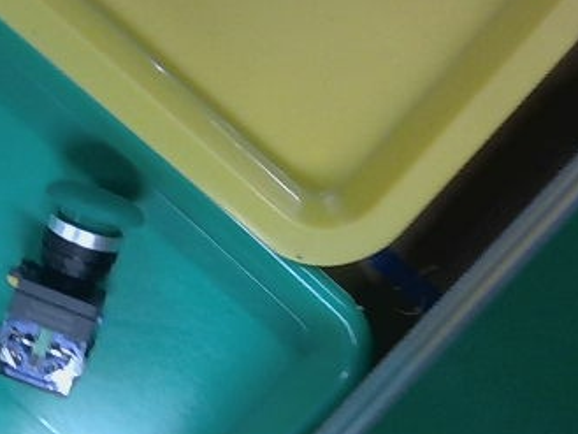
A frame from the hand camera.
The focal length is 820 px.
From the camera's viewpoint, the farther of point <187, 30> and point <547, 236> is point <187, 30>.
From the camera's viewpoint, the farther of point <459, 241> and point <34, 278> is point <459, 241>.
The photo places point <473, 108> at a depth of 304 millimeters.
